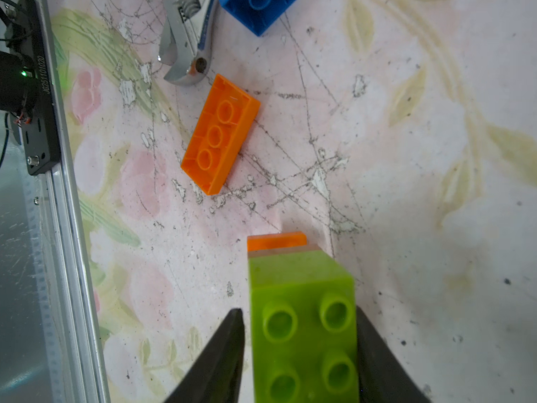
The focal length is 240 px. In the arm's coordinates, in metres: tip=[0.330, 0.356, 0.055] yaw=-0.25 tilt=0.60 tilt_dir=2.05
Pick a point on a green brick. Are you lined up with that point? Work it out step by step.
Green brick: at (304, 327)
Where the gripper would land if lowered vertically: (292, 321)
Offset right in the picture ≈ 0.014 m
Offset up in the picture ≈ 0.013 m (measured in the arm's xy plane; from this camera angle, the point appears below the landing spot)
Picture right, in the arm's axes = (cos(yaw), sin(yaw)) = (cos(-0.25), sin(-0.25)) = (0.969, -0.247)
Picture up, in the arm's axes = (-sin(yaw), cos(yaw)) = (0.247, 0.969)
Move = offset right × picture right + offset up × picture up = 0.014 × (0.969, -0.247) + 0.013 × (0.247, 0.969) = (0.017, 0.009) m
Goal = tip + move = (0.330, 0.356) + (0.017, 0.009) = (0.347, 0.365) m
Distance to move = √(0.017² + 0.009²) = 0.019 m
Lined up (within 0.02 m)? 0.019 < 0.02, so yes
